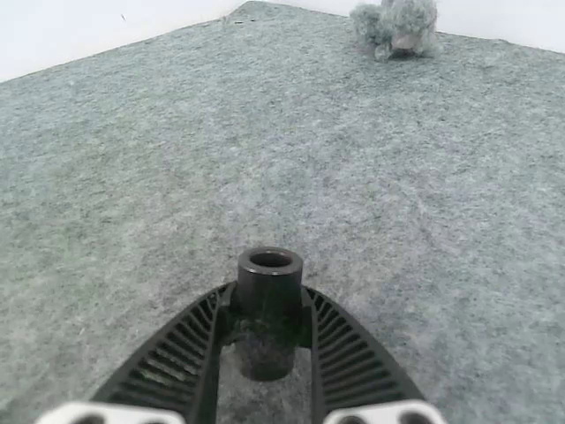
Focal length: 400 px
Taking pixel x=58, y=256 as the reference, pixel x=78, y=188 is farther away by 4.4 centimetres.
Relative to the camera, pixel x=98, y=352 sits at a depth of 13.5 centimetres.
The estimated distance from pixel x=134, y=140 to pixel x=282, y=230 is 14.6 centimetres.
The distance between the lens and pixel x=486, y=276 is 15.7 centimetres.
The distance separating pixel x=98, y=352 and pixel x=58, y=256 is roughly 6.8 centimetres.
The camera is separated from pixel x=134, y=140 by 26.9 centimetres.
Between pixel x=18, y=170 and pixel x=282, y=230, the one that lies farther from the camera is pixel x=18, y=170.
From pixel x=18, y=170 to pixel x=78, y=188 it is 5.4 centimetres.
